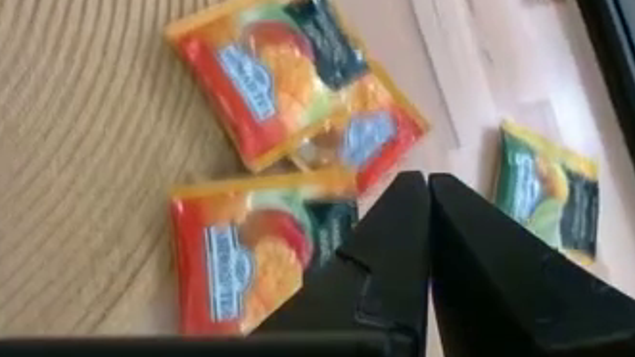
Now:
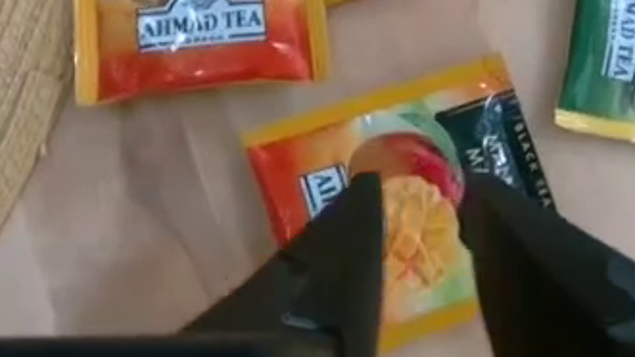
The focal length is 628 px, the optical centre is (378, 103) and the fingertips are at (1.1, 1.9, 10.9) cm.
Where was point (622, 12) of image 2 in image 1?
[522, 179]
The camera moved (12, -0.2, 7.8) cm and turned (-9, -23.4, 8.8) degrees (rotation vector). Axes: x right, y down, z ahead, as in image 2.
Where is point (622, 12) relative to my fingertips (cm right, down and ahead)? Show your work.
In image 1: (522, 179)
Lens distortion: small
Corrected for the turn = (522, 179) rotated by (9, 23.4, -8.8) degrees = (842, 34)
Parallax in x = 842 - 622 = 220 px
Pixels from centre = 842 - 378 = 464 px
Depth = (focal length × move right - pixels from centre × move ahead) / parallax = (628 × 12 - 464 × 7.8) / 220 = (7536 - 3619.2) / 220 = 3916.8 / 220 = 17.8 cm
Right of the camera = (x - centre x) × depth / focal length = (622 - 378) × 17.8 / 628 = 6.9 cm
Down from the camera = (y - centre y) × depth / focal length = (12 - 103) × 17.8 / 628 = -2.6 cm
Offset = (right, down, depth) - fingertips = (6.9, -2.6, 17.8) - (1.1, 1.9, 10.9) = (5.8, -4.5, 6.9) cm
Would the fingertips close on that exact spot? no
